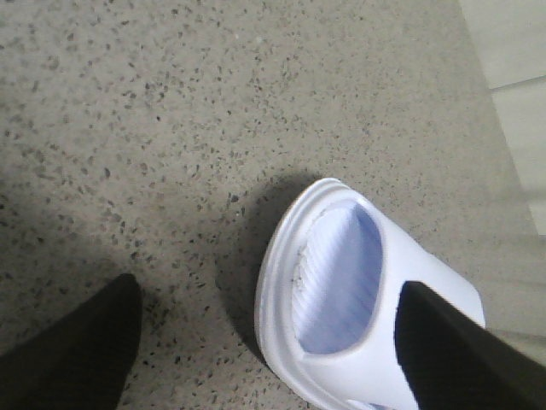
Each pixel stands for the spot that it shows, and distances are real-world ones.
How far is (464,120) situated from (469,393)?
35.9 cm

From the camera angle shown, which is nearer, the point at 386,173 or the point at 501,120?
the point at 386,173

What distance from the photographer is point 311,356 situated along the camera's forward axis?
0.162m

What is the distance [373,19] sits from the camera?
0.905 ft

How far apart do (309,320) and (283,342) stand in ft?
0.066

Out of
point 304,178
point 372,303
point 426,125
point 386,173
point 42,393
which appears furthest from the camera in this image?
point 426,125

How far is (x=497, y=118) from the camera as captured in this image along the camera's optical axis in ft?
1.556

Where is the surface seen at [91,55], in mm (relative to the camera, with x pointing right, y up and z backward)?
(-58, 42, -136)

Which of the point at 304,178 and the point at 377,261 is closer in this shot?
the point at 377,261

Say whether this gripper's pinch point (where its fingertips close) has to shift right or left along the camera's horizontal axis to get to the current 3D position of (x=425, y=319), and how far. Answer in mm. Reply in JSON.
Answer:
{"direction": "right", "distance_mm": 35}

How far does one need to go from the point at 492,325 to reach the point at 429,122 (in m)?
0.224

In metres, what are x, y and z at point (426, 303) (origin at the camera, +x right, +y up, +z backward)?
(0.036, -0.027, -0.098)

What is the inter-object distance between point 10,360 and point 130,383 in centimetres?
7.6

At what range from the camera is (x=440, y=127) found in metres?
0.350

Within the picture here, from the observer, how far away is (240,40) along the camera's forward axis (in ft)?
0.609

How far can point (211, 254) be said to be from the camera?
0.167 m

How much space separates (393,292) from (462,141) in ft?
0.826

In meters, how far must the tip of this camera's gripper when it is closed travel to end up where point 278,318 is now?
0.040

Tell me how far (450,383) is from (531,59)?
43.0 centimetres

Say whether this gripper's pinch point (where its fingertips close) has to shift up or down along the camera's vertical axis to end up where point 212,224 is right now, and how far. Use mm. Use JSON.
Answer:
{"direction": "up", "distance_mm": 19}

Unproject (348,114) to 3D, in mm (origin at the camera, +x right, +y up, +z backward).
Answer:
(44, 43, -247)

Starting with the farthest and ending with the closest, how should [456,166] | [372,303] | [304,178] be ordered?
[456,166] > [304,178] > [372,303]

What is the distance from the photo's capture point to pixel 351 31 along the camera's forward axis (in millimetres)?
255

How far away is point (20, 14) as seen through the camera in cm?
12.2

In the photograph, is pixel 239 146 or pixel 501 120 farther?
pixel 501 120

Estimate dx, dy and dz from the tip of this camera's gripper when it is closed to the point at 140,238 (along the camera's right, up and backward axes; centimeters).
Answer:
(-4.5, 1.6, -2.8)

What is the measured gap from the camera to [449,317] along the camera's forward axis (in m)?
0.093
